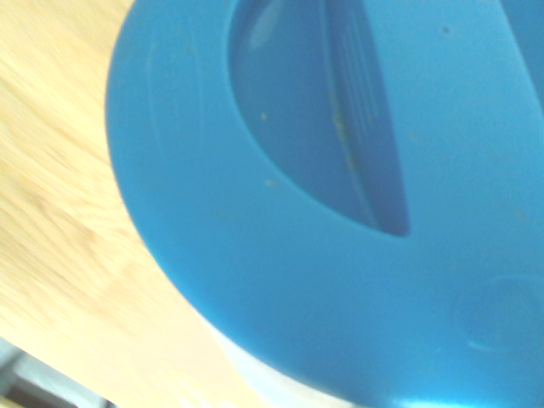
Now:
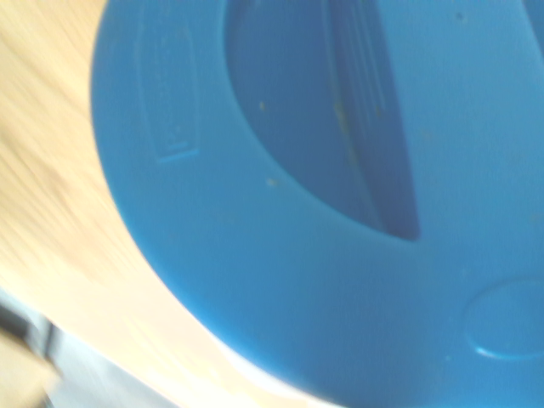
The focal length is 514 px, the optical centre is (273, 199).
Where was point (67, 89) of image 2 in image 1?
[102, 150]
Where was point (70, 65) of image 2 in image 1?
[103, 125]
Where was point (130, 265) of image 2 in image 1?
[186, 334]
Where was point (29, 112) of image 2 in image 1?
[67, 179]
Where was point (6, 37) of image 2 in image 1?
[39, 107]
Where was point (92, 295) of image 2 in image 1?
[150, 375]
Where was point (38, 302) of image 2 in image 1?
[94, 390]
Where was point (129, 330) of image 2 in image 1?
out of view
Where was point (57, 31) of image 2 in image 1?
[87, 93]
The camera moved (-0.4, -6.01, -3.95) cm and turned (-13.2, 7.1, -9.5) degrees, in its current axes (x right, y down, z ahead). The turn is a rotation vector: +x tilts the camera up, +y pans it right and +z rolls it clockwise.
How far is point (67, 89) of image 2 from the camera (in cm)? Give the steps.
In image 1: (102, 150)
Lens distortion: small
Corrected for the turn = (102, 150) rotated by (13.2, -7.1, 9.5) degrees = (37, -17)
Parallax in y = -17 − 89 = -106 px
Pixels from centre = -17 − 199 = -216 px
Depth = (focal length × move down − pixels from centre × move ahead) / parallax = (514 × (-6.01) − (-216) × (-3.95)) / (-106) = (-3089.14 − 853.2) / (-106) = -3942.34 / (-106) = 37.2 cm
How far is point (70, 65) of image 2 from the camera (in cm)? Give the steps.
In image 1: (103, 125)
Lens distortion: small
Corrected for the turn = (103, 125) rotated by (13.2, -7.1, 9.5) degrees = (41, -47)
Parallax in y = -47 − 65 = -112 px
Pixels from centre = -47 − 199 = -246 px
Depth = (focal length × move down − pixels from centre × move ahead) / parallax = (514 × (-6.01) − (-246) × (-3.95)) / (-112) = (-3089.14 − 971.7) / (-112) = -4060.84 / (-112) = 36.3 cm
